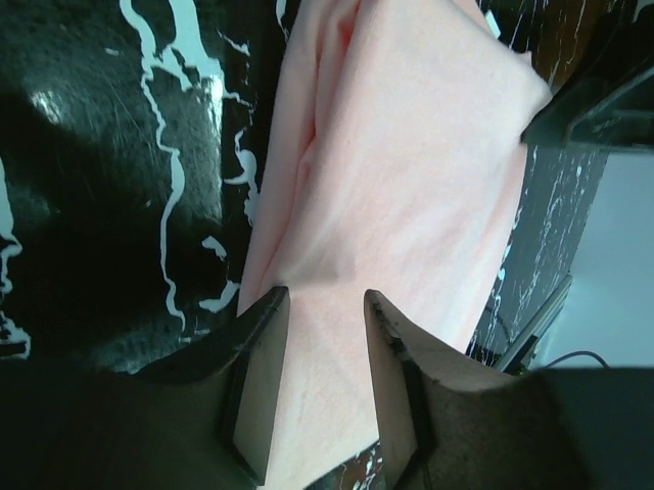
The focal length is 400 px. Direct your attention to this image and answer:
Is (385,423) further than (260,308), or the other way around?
(260,308)

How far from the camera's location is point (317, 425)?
186 millimetres

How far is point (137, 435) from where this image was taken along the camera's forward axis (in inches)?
1.81

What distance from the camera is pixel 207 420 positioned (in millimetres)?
61

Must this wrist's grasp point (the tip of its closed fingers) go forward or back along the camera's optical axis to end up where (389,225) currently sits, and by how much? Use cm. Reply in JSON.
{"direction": "forward", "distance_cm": 3.4}

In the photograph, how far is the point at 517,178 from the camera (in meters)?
0.294

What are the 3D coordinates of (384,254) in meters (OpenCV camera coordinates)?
(0.026, 0.003, 0.188)

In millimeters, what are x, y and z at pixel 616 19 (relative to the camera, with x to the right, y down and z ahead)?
(214, -170, 293)

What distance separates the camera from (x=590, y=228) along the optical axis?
28.54 inches

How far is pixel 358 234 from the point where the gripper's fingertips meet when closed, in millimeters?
34

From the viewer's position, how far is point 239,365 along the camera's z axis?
82 millimetres

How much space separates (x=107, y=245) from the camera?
0.108 meters

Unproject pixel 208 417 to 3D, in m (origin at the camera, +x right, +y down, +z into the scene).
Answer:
(-0.018, 0.026, 0.061)

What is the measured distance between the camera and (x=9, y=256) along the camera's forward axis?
9.2 centimetres

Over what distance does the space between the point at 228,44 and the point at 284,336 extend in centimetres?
10.0

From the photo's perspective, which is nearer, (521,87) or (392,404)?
(392,404)

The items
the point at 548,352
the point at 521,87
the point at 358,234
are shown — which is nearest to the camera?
the point at 358,234

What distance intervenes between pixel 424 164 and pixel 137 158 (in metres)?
0.130

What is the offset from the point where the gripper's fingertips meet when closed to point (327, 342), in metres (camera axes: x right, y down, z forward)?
(0.001, 0.022, 0.024)

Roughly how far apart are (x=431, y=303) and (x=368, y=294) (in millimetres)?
119

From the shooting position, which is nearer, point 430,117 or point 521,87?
point 430,117

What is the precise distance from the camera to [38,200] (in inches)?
3.65

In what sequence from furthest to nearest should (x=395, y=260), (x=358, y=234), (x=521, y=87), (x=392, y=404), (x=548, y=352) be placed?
(x=548, y=352) > (x=521, y=87) > (x=395, y=260) > (x=358, y=234) > (x=392, y=404)

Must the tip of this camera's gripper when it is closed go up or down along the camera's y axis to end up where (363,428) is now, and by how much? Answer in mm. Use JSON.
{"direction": "down", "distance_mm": 79}

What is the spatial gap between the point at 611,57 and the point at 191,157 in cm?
31.9

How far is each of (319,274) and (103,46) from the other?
9.9 centimetres

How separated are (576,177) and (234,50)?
530mm
